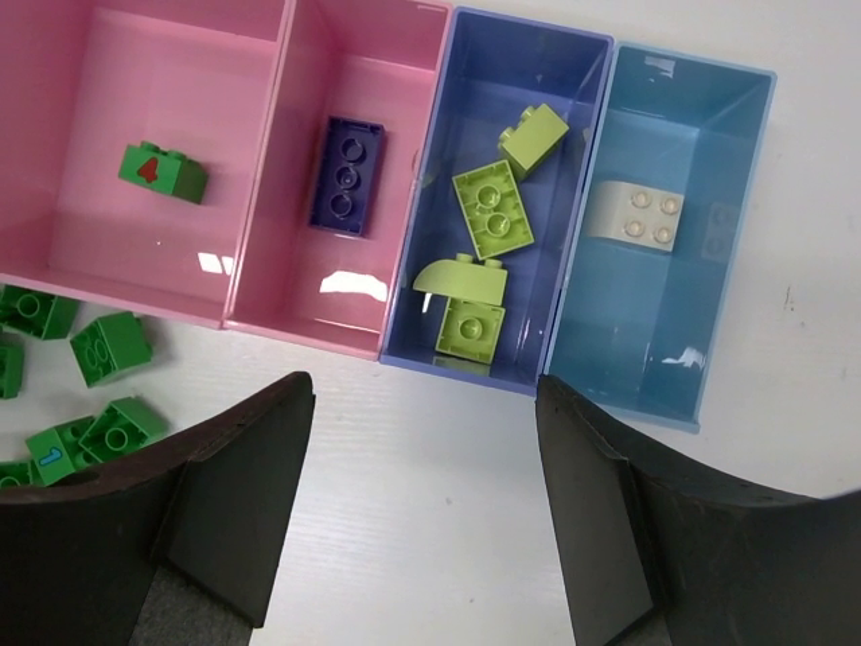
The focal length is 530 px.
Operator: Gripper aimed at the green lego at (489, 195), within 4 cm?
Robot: No.
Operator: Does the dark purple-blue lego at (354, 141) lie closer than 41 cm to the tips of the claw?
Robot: Yes.
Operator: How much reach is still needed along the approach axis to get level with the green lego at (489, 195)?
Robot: 16.1 cm.
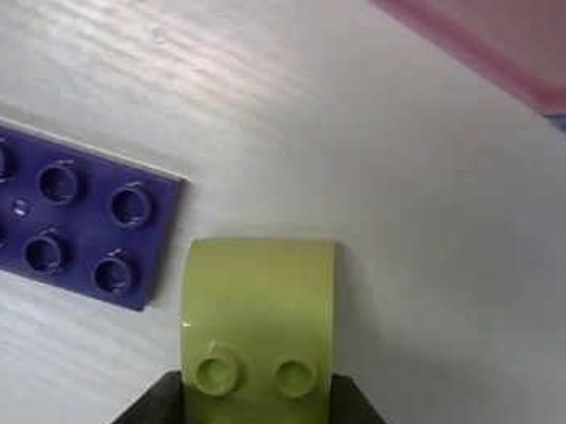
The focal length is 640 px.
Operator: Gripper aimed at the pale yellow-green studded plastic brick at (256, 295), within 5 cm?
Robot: Yes.
